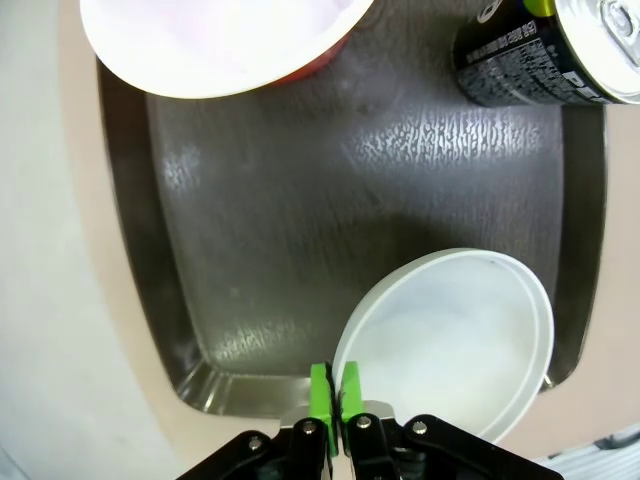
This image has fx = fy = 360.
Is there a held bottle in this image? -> no
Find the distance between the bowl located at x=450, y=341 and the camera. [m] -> approx. 0.159 metres
